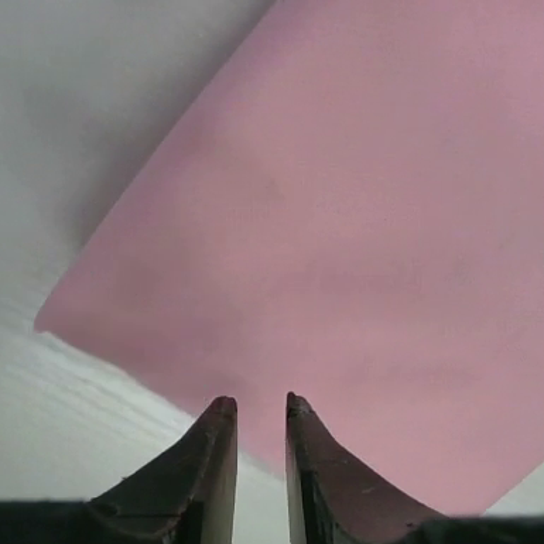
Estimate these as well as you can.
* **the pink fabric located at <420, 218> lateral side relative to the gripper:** Right.
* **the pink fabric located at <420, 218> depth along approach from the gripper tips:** 3.0 inches.
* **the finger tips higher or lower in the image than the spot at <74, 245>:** Lower.
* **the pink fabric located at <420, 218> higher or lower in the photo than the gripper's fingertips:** Higher.
